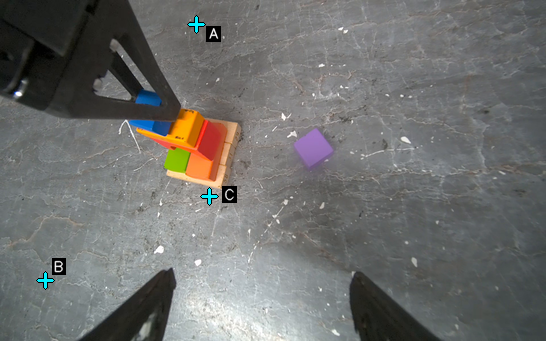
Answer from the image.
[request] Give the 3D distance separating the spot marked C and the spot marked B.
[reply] 249 millimetres
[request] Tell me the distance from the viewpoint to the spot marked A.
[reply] 304 millimetres
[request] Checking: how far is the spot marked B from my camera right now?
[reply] 249 millimetres
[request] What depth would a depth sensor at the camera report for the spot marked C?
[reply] 223 millimetres
